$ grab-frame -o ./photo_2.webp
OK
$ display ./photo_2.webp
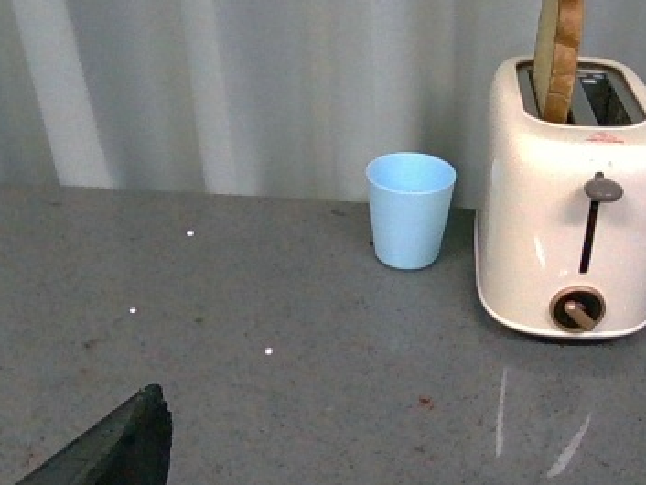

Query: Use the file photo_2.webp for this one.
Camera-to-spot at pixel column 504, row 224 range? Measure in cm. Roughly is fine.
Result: 50 centimeters.
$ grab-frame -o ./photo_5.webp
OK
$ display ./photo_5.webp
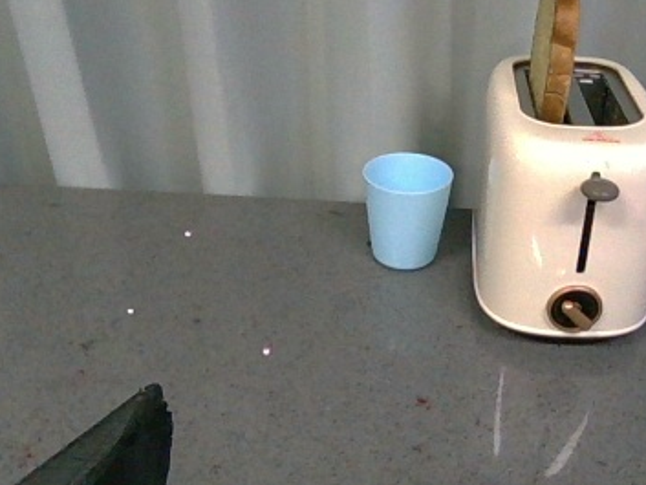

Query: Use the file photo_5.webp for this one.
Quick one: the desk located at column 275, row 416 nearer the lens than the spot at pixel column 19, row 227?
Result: Yep.
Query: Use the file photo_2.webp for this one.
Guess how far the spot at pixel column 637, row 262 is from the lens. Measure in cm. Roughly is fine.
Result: 48 centimeters.
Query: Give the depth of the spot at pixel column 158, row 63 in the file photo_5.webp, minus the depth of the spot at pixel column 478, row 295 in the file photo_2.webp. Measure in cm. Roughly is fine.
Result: 15 centimeters.
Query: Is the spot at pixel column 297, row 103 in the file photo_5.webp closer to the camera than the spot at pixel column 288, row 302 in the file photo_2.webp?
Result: Nope.
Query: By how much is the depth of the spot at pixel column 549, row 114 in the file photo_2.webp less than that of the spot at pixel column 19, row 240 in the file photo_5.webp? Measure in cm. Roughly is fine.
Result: 19 centimeters.
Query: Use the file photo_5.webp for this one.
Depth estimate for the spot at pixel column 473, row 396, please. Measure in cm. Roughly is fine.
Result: 49 centimeters.
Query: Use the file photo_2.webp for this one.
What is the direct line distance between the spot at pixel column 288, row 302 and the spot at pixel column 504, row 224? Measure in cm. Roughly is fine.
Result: 19 centimeters.
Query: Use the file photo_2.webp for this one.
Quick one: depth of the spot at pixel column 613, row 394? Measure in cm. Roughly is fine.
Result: 49 centimeters.
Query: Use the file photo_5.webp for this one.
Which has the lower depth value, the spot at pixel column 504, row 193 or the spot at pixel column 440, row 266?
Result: The spot at pixel column 504, row 193.
